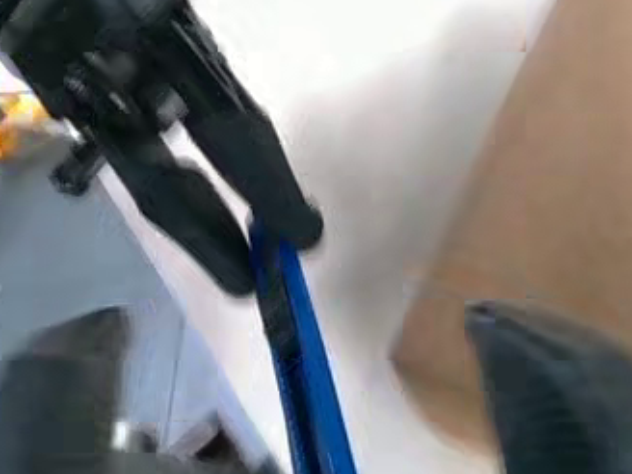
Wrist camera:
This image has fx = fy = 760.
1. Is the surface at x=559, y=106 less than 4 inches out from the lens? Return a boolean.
False
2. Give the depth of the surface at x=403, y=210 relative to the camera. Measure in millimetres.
285 millimetres.
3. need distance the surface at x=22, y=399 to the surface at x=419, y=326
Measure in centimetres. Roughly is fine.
13 centimetres.
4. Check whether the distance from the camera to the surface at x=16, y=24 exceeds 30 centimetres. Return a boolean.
False
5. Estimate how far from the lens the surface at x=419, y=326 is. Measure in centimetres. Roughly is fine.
19 centimetres.
